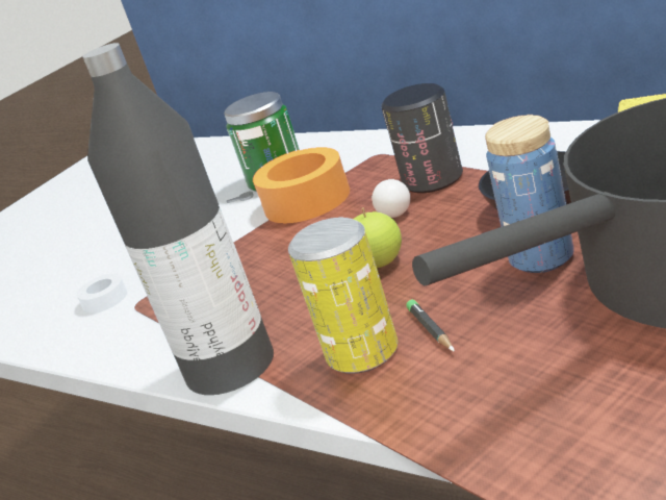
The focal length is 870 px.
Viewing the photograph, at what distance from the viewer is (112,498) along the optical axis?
1700 mm

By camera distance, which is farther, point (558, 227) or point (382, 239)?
point (382, 239)

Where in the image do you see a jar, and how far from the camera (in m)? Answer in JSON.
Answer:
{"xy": [528, 184], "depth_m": 0.761}

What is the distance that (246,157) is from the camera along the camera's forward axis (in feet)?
3.754

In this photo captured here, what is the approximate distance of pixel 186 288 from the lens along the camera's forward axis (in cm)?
72.9

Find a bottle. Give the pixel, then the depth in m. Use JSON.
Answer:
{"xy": [174, 229], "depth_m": 0.706}

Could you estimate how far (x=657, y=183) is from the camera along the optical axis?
82.0cm

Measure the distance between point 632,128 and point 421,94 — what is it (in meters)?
0.269

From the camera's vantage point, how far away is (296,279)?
0.928 m

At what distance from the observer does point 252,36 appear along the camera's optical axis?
1.496 m

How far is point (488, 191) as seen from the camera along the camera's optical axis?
0.925 metres

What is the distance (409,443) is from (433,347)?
119mm

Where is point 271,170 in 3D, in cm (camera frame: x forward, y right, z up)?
(109.9, -7.8, 10.1)

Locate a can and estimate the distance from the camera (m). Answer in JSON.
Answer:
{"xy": [423, 138], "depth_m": 0.986}

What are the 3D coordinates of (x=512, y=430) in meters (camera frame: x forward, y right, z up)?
(0.637, 0.130, -0.131)

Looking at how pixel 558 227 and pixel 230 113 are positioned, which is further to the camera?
pixel 230 113

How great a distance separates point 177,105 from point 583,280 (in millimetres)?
1092

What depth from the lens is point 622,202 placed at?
65.2 centimetres

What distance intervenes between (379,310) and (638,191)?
0.920 feet
